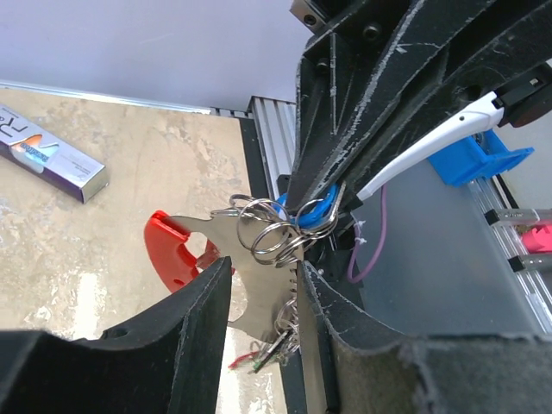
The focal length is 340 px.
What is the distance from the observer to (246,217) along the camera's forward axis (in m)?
0.144

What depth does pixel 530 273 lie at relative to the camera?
70.9 centimetres

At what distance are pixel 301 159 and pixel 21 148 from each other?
44.7 centimetres

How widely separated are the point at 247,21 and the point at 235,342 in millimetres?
496

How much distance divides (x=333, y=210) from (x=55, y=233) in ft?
1.406

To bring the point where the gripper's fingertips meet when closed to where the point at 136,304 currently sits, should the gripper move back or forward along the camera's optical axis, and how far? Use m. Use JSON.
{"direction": "forward", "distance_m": 0.273}

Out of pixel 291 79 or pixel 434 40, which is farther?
pixel 291 79

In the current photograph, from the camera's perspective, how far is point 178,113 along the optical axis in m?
0.607

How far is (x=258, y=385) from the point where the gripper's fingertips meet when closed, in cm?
34.0

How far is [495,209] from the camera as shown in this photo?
758 mm

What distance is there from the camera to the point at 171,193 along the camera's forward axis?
0.518 m

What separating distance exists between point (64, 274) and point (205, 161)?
269 mm

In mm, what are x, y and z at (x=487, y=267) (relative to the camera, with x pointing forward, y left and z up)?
(683, -423, -119)

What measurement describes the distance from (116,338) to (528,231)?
3.164ft

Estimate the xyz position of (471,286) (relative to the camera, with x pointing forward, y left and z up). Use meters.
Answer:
(0.638, -0.363, -0.147)

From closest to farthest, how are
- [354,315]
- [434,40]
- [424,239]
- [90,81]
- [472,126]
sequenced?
[354,315] < [434,40] < [472,126] < [90,81] < [424,239]

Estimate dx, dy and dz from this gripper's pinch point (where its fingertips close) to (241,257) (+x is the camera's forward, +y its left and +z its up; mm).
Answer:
(15, 11, 1)

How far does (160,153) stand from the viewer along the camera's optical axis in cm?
54.8

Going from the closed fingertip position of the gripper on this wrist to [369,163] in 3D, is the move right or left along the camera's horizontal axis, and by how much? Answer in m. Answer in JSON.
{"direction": "right", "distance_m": 0.043}

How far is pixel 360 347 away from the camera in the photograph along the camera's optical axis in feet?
0.213

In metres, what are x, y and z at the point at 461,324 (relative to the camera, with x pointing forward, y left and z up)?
(0.582, -0.315, -0.201)

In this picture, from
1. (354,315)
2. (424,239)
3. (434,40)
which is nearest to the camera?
(354,315)

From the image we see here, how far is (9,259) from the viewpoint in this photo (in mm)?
395

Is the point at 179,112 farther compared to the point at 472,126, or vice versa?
the point at 179,112

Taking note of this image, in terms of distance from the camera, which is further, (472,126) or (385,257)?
(385,257)

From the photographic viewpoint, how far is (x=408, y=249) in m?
0.627

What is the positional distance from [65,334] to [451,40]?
450 mm
